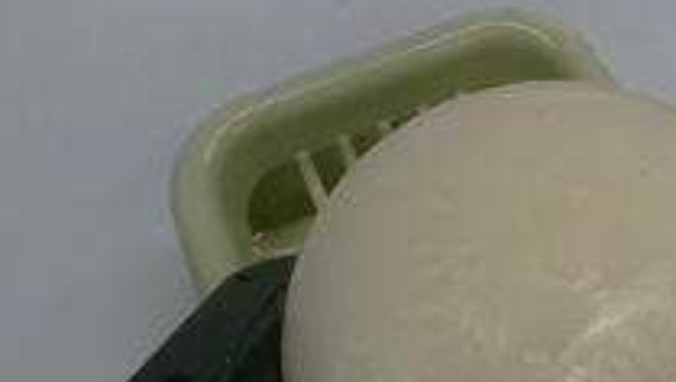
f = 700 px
Input: Can you tell how far the pale green slotted dish at (x=273, y=173) is from the camera?
Output: I'd estimate 14.3 centimetres.
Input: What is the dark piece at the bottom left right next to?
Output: It is right next to a smooth, rounded cream object.
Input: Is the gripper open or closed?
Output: Can't tell from this view.
Input: What's the z-distance of the spot at pixel (x=512, y=380) from the camera?
Output: Looks like 6.3 centimetres.
Input: Which one is farther, camera-wise: the round cream-white ball at (x=564, y=364) or the spot at pixel (x=447, y=24)?
Output: Looks like the spot at pixel (x=447, y=24).
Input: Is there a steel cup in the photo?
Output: No, there isn't.
